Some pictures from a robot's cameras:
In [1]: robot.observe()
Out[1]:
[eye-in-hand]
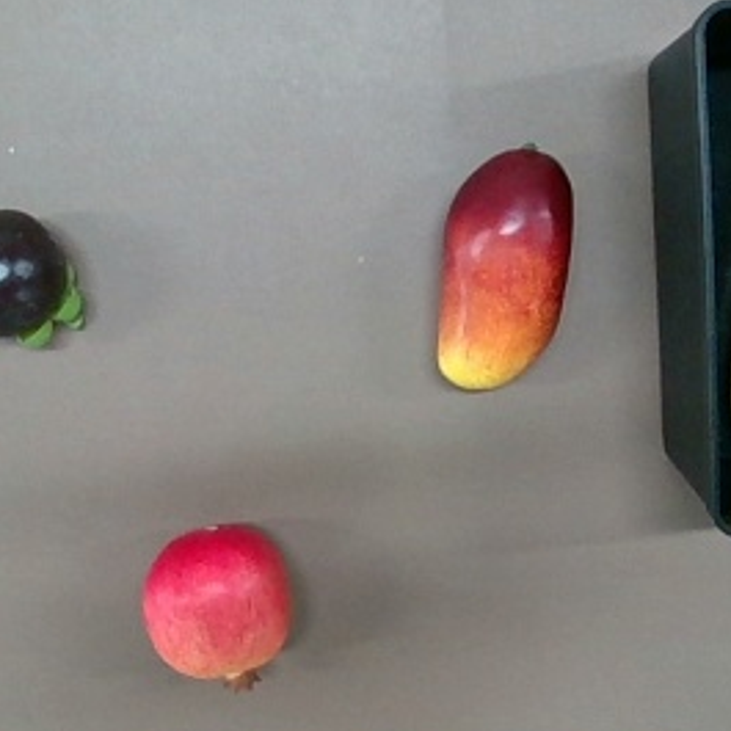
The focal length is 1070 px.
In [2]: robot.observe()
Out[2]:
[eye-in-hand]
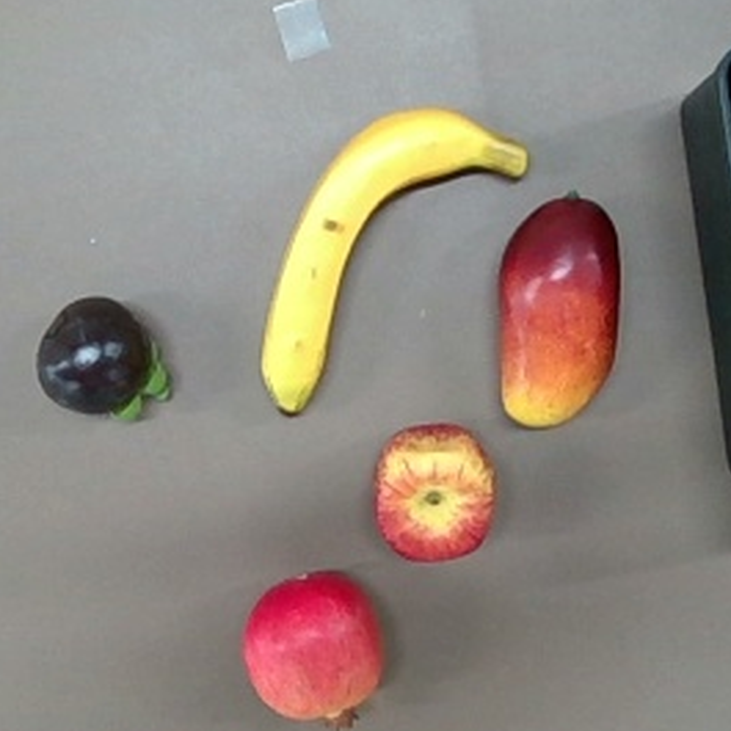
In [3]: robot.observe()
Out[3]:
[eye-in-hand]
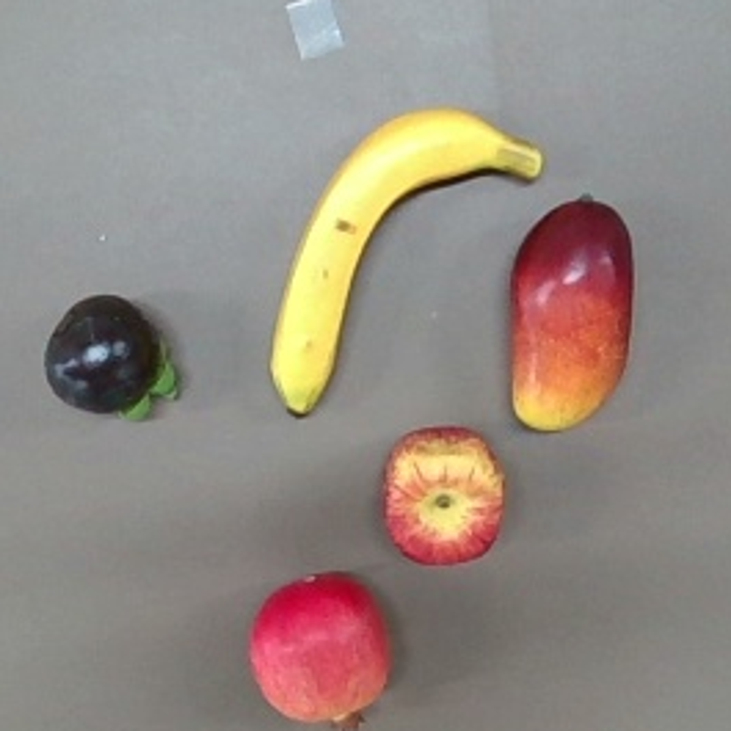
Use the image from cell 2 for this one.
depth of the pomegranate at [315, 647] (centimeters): 56
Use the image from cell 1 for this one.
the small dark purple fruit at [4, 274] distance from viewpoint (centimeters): 50
